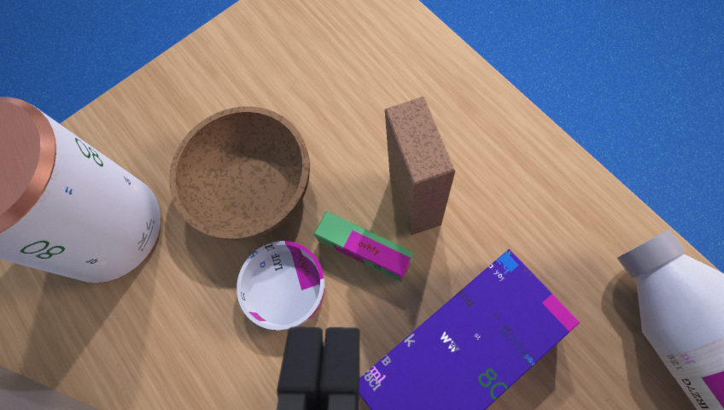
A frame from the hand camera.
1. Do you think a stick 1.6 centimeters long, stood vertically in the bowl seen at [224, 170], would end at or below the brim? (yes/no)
yes
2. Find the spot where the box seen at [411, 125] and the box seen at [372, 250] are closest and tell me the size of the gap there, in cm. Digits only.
1.3
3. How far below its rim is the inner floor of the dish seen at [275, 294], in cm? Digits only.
1.2
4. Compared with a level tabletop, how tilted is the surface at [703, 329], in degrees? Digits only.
30
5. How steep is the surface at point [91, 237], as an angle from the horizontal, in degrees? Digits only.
90
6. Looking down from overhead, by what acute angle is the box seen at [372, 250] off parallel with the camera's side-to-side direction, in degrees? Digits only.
27
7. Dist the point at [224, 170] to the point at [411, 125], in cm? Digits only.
15.4
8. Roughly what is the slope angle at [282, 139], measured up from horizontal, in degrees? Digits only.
55
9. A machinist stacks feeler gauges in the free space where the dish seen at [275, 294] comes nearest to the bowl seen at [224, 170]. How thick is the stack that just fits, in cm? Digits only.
0.6
